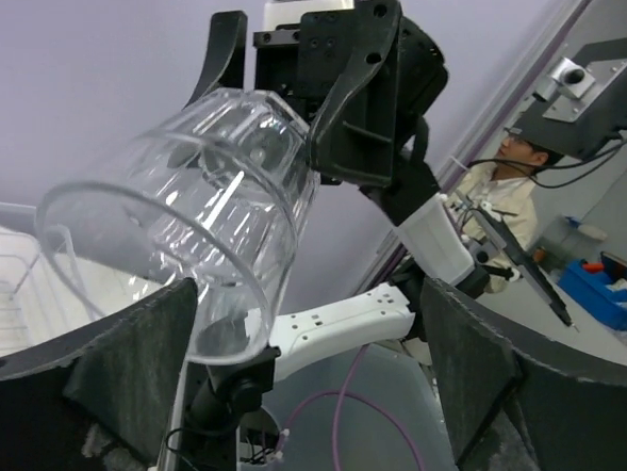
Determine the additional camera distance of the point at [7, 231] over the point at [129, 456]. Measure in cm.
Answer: The point at [7, 231] sits 51.2 cm further back.
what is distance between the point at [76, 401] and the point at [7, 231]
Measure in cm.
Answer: Around 66.6 cm, point to point.
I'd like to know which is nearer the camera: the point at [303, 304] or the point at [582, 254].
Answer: The closer one is the point at [303, 304].
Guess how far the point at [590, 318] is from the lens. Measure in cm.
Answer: It's 230.6 cm away.
